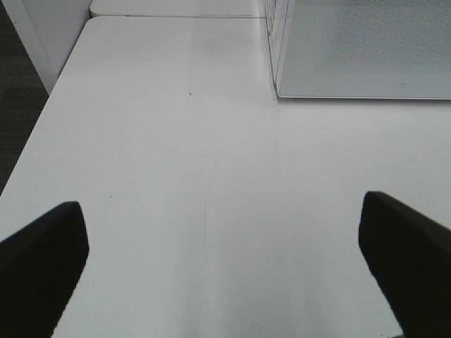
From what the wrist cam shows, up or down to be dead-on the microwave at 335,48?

up

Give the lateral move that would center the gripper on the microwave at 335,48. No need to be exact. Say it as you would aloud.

fifteen centimetres to the right

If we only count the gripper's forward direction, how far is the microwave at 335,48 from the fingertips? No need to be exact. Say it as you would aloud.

thirty-six centimetres

